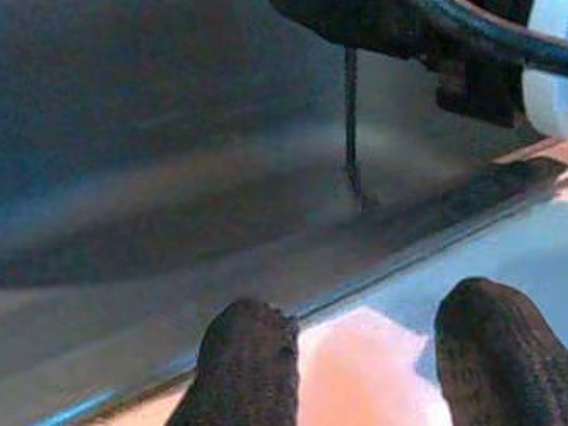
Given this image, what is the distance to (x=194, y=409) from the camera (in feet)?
0.234

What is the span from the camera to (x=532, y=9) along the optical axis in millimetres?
175

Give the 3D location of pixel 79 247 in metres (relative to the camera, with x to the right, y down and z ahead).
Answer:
(-0.143, 0.025, 0.493)

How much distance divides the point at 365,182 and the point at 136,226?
195 millimetres

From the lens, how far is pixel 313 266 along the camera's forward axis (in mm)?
176

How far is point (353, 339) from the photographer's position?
0.512 ft

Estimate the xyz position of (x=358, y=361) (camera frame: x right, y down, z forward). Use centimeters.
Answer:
(1.6, 3.3, 15.0)

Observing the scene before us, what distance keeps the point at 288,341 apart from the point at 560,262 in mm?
117

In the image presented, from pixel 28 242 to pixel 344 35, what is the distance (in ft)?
1.105

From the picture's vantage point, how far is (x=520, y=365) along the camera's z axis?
74 mm

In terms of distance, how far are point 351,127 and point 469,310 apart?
1.743 ft

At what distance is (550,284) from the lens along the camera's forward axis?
175mm

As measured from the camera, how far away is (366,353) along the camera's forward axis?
152 millimetres

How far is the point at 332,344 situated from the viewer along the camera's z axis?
0.509 feet

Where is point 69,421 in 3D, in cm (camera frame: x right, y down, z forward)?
(-4.1, 4.0, 13.2)

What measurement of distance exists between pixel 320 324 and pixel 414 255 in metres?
0.036

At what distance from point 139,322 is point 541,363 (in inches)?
3.87

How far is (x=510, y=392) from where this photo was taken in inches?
2.82
